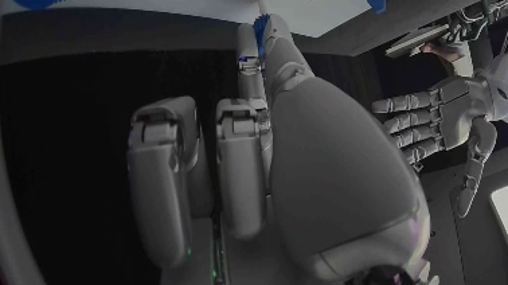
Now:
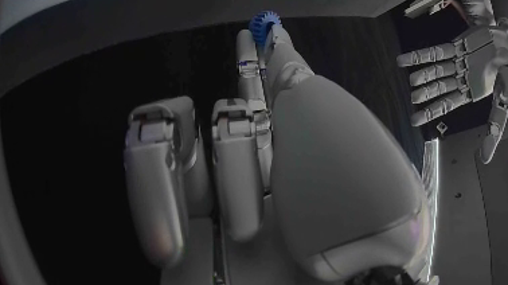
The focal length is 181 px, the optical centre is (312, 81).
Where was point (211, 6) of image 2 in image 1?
[188, 33]
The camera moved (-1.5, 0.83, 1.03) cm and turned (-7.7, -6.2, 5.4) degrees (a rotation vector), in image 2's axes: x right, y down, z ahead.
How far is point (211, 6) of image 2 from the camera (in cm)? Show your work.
In image 1: (188, 33)
Lens distortion: too large to triangulate
Estimated depth ≈ 14.1 cm
